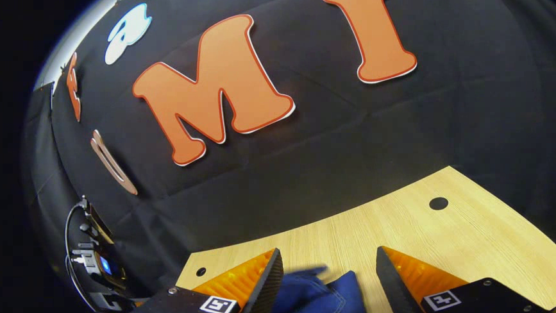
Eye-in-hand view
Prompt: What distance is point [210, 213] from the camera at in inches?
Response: 24.9 in

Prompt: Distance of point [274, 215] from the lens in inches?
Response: 24.8 in

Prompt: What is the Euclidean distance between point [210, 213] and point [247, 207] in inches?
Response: 5.4 in

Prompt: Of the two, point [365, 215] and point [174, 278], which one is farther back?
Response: point [174, 278]

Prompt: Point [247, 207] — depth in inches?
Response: 24.0 in

